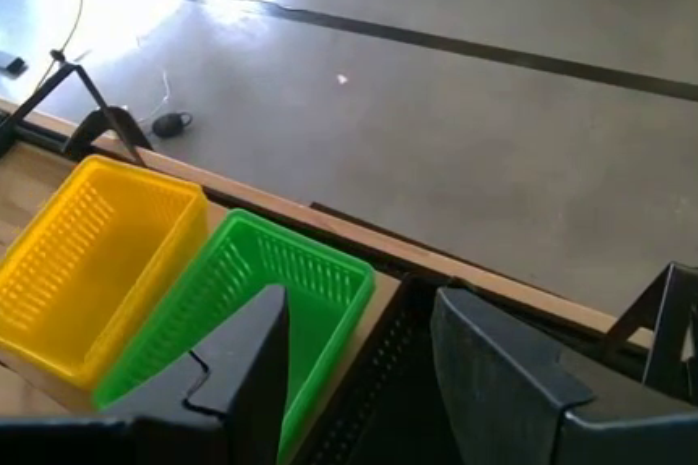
Say whether the green basket near (256, 255) is less than 70 centimeters from the pincer tips.
(A) No (B) Yes
Answer: B
Measure how far the yellow basket near (104, 248) is from the gripper's fingertips.
(A) 38 centimeters (B) 79 centimeters
Answer: A
